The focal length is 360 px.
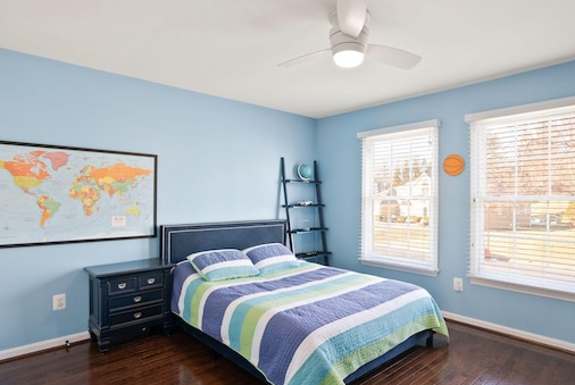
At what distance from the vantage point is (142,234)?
368 centimetres

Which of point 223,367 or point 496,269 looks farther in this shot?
point 496,269

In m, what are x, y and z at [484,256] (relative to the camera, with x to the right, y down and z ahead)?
(2.02, 0.65, 3.57)

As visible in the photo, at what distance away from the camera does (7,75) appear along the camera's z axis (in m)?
3.00

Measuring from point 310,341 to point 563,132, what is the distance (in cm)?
285

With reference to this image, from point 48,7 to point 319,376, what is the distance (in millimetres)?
2837

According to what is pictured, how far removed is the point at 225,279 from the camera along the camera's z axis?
11.1 feet

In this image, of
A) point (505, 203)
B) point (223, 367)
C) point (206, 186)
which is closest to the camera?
point (223, 367)

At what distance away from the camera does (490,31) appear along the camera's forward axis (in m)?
2.54

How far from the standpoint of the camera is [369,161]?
15.4 ft

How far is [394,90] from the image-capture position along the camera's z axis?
13.0 feet

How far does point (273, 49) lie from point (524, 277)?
3087 millimetres

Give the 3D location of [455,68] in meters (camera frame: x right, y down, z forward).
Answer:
(1.54, -1.14, 3.28)

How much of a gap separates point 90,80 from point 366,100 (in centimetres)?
295

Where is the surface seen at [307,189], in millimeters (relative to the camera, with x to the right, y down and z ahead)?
(297, -47, 5227)

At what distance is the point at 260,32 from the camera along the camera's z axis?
2.63 metres

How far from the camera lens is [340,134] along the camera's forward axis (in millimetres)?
5011

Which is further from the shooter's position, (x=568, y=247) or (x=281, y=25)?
(x=568, y=247)

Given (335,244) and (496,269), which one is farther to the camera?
(335,244)

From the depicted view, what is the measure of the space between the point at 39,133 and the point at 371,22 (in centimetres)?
283

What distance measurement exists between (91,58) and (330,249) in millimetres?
3603

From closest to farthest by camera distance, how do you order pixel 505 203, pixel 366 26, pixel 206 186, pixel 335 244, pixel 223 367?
pixel 366 26, pixel 223 367, pixel 505 203, pixel 206 186, pixel 335 244

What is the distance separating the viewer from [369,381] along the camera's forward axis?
2.57 meters
